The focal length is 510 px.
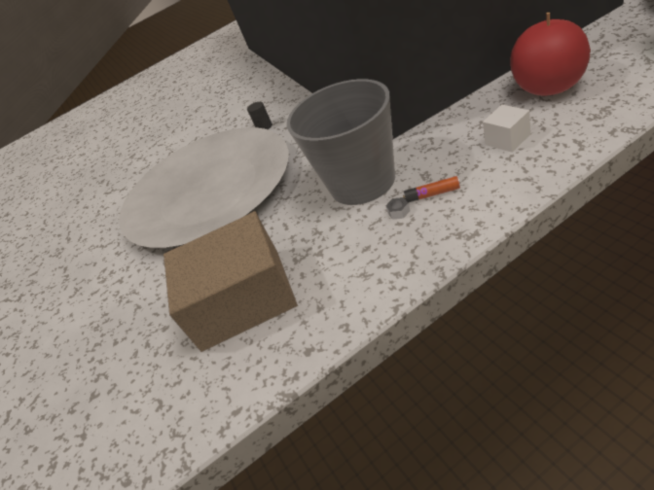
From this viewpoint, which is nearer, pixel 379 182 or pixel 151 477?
pixel 151 477

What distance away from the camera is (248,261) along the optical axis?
1.161ft

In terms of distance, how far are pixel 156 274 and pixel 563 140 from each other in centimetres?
36.2

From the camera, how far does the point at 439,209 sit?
0.398 metres

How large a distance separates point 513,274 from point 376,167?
3.334 ft

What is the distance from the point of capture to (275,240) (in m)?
0.435

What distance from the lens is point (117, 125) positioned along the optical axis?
0.729 m

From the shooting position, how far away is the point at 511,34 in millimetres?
484

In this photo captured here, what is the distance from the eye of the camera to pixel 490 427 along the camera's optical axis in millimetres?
1060

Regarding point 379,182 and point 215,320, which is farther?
point 379,182

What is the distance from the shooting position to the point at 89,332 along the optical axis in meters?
0.429

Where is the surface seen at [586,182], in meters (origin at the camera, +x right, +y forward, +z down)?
(0.193, 0.379, -0.047)

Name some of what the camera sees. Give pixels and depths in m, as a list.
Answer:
- block (507, 127): 0.405 m
- plate (203, 187): 0.527 m
- cup (354, 152): 0.387 m
- battery (431, 189): 0.405 m

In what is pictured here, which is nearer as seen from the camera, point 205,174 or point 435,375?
point 205,174

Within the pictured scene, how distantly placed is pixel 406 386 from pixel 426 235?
2.882 feet

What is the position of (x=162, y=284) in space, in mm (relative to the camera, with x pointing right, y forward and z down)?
(-142, 443, 34)

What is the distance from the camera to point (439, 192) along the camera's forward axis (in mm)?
405

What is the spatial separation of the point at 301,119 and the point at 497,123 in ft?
0.528
